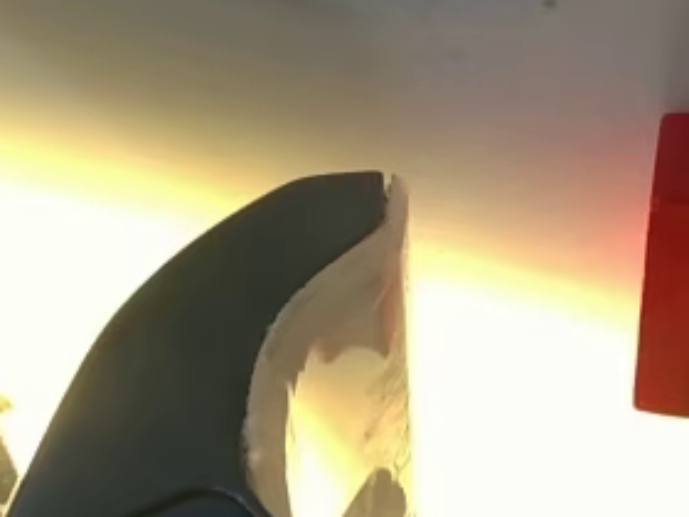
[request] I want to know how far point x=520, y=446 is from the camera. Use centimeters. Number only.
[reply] 22.0
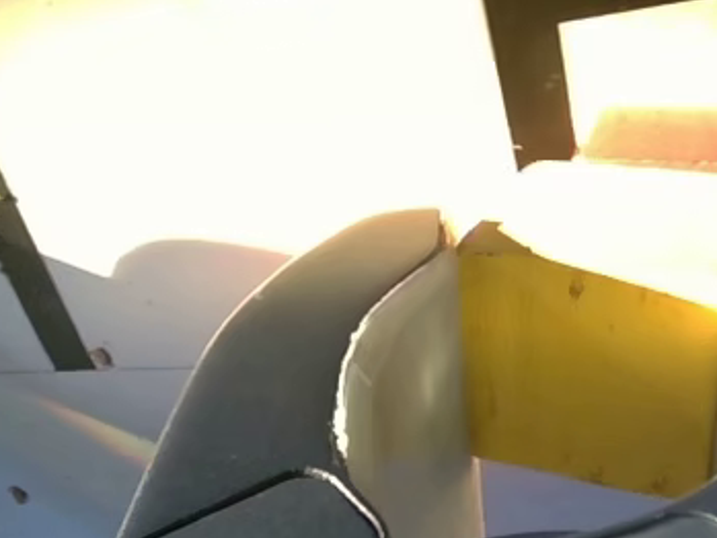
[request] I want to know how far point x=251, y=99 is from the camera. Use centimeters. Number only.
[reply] 22.8
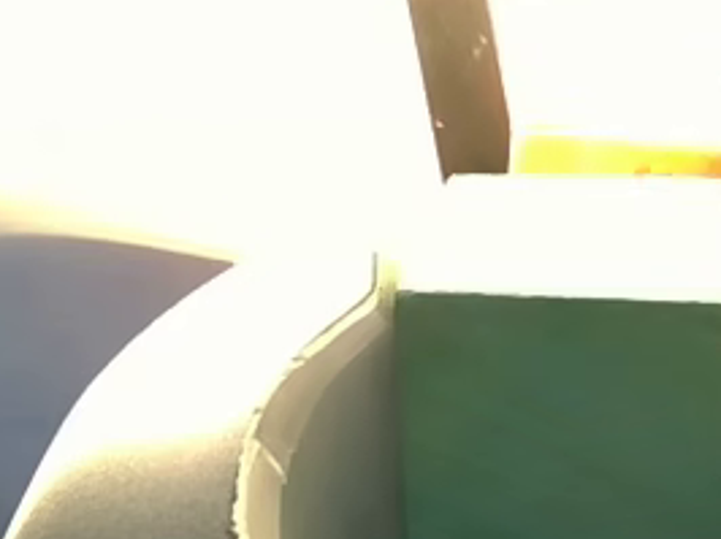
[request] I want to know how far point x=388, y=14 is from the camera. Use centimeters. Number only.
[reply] 23.3
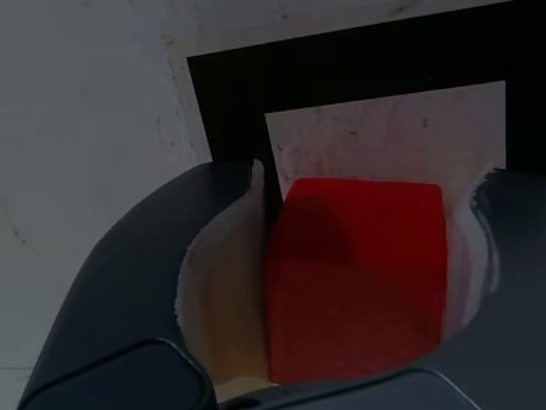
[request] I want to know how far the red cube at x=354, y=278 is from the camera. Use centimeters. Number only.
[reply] 11.7
